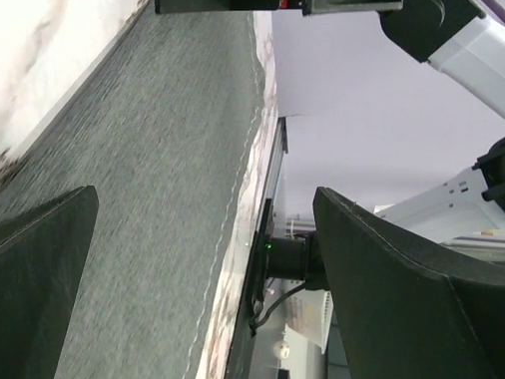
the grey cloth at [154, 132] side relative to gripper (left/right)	left
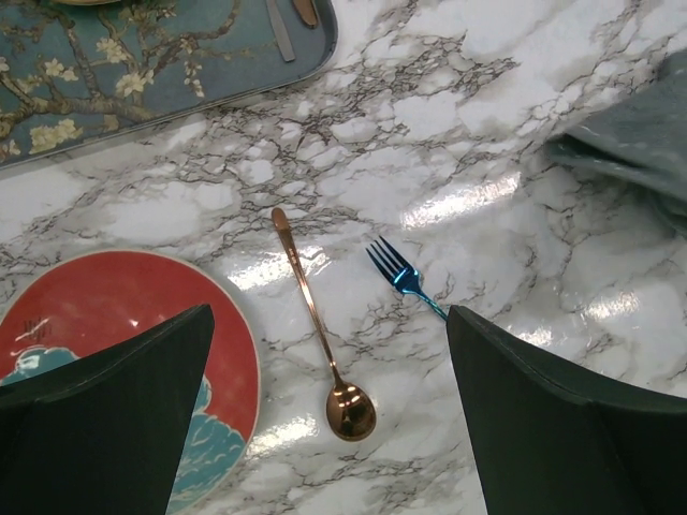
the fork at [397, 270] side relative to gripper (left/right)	right
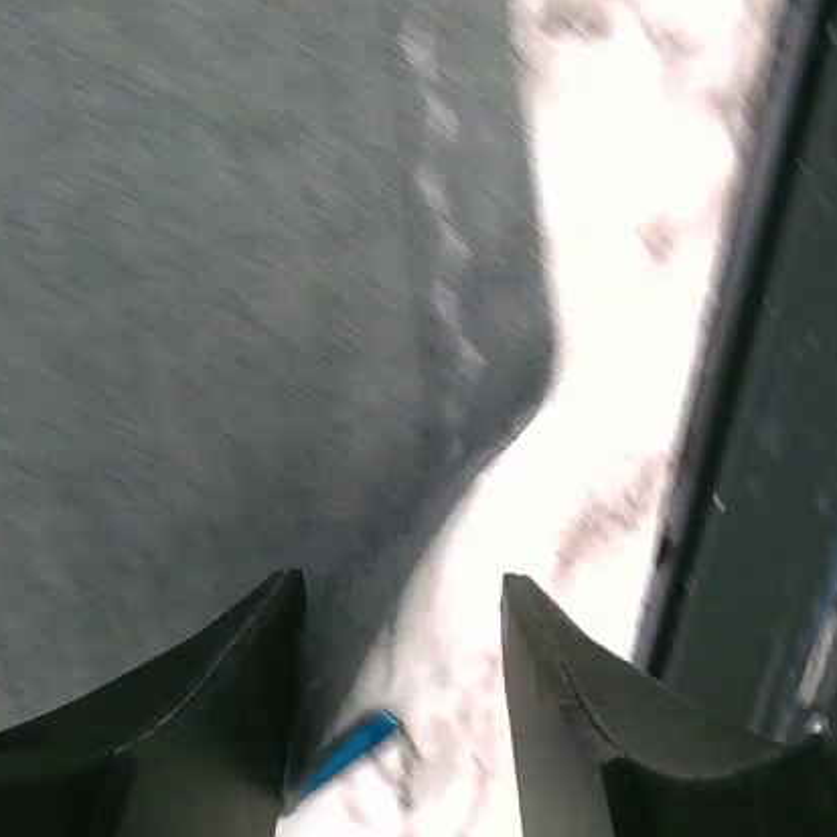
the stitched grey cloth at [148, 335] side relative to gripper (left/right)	left
